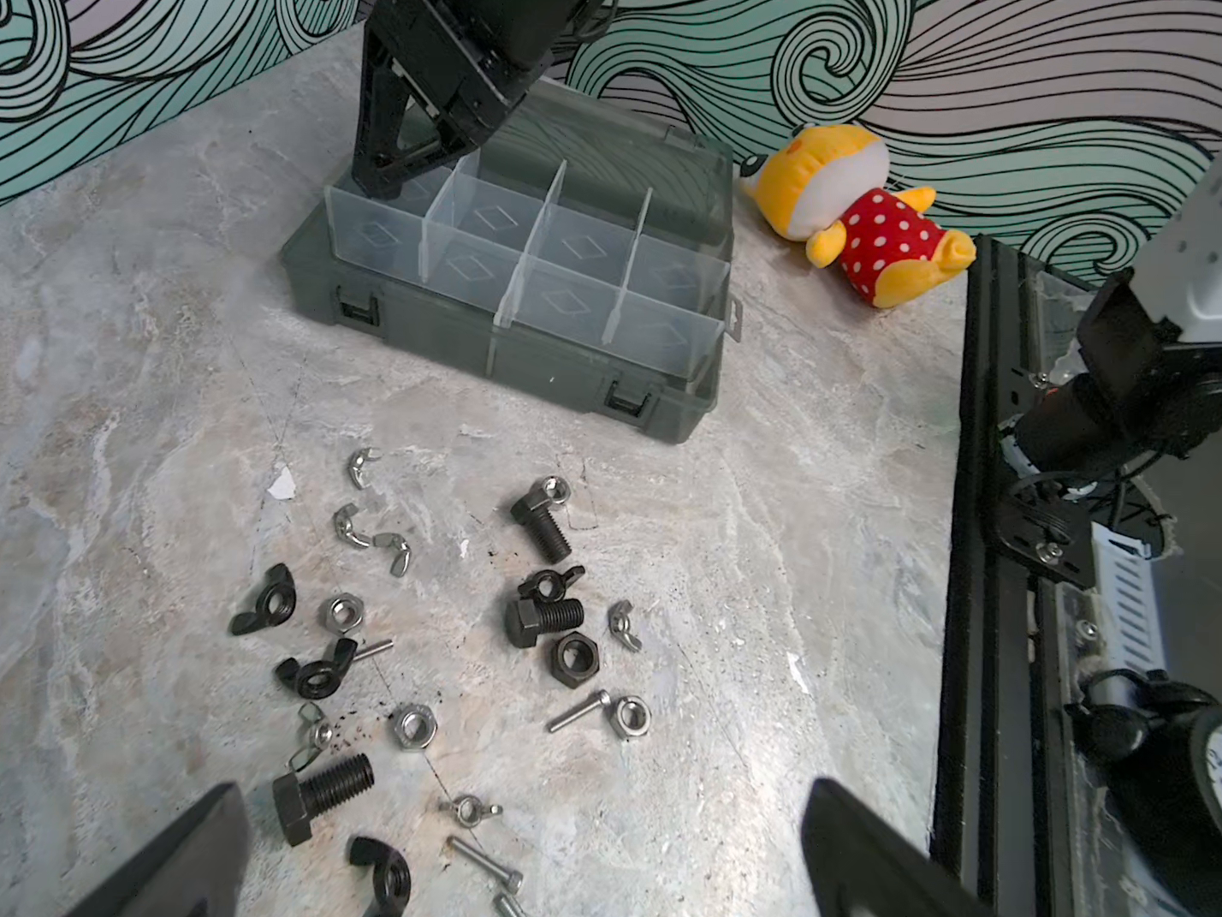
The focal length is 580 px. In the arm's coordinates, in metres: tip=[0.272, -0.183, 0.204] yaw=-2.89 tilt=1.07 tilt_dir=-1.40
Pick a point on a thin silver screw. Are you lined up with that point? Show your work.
Thin silver screw: pixel (598, 701)
Going straight down, the gripper lands at: (472, 852)
Gap right in the picture: about 0.063 m
Gap up in the picture: about 0.062 m
Picture right, in the arm's axes = (cos(yaw), sin(yaw)) = (cos(-2.89), sin(-2.89)) = (-0.969, -0.249)
Picture up, in the arm's axes = (-sin(yaw), cos(yaw)) = (0.249, -0.969)
Move = gap right * picture right + gap up * picture up = 0.063 * (-0.969, -0.249) + 0.062 * (0.249, -0.969) = (-0.046, -0.076) m
Target = tip + move = (0.272, -0.183) + (-0.046, -0.076) = (0.226, -0.259) m
Distance to move = sqrt((-0.046)^2 + (-0.076)^2) = 0.089 m
Lined up (within 0.02 m)? 0.089 >= 0.02, so no
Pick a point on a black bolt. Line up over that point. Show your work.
Black bolt: pixel (307, 797)
Going straight down, the gripper lands at: (472, 852)
Gap right in the picture: about -0.074 m
Gap up in the picture: about 0.019 m
Picture right, in the arm's axes = (cos(yaw), sin(yaw)) = (cos(-2.89), sin(-2.89)) = (-0.969, -0.249)
Picture up, in the arm's axes = (-sin(yaw), cos(yaw)) = (0.249, -0.969)
Move = gap right * picture right + gap up * picture up = -0.074 * (-0.969, -0.249) + 0.019 * (0.249, -0.969) = (0.076, 0.000) m
Target = tip + move = (0.272, -0.183) + (0.076, 0.000) = (0.348, -0.183) m
Distance to move = sqrt(0.076^2 + 0.000^2) = 0.076 m
Already lined up (within 0.02 m)? 0.076 >= 0.02, so no
